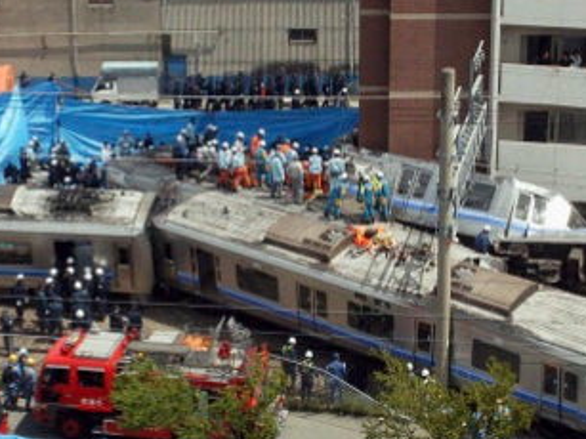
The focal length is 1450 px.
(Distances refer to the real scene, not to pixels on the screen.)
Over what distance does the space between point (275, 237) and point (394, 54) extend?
283 inches

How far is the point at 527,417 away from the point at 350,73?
27.4 metres

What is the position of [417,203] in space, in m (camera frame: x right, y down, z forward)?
(3.21, -0.42, 37.46)

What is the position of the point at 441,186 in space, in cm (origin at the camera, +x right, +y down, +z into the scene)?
(280, -63, 2720)

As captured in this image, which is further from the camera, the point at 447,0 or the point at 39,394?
the point at 447,0

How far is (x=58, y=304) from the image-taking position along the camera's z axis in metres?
36.4

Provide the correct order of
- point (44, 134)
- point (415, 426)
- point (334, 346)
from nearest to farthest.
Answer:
1. point (415, 426)
2. point (334, 346)
3. point (44, 134)

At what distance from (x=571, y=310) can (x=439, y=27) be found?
34.9ft

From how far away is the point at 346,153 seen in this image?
39.9m

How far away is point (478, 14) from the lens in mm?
39167

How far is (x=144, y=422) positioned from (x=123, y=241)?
9594 mm

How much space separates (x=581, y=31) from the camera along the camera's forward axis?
129 ft

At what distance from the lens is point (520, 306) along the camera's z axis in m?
31.7

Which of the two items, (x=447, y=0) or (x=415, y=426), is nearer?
(x=415, y=426)

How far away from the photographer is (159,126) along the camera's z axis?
45913 mm

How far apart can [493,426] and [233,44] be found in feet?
95.6

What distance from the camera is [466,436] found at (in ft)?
89.0

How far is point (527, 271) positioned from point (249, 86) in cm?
1747

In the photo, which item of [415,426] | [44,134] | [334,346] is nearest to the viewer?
[415,426]

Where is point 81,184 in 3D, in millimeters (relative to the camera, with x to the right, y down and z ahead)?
(-5828, -979, 40557)

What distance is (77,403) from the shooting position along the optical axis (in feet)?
103

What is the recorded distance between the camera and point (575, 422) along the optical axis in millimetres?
30864

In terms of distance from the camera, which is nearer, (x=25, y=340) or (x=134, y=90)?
(x=25, y=340)
